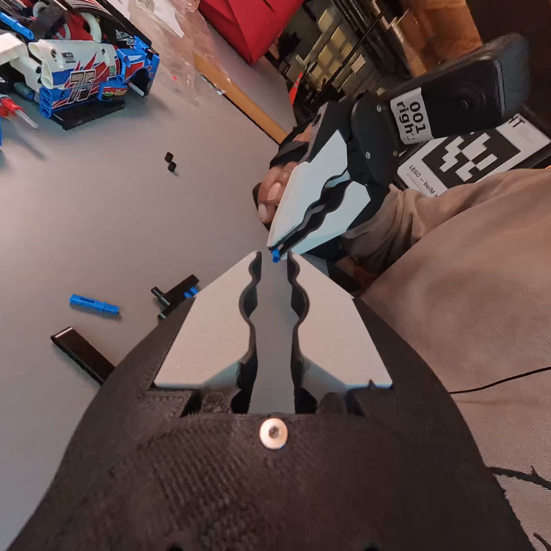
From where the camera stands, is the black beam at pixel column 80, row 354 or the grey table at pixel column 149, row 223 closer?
The black beam is closest.
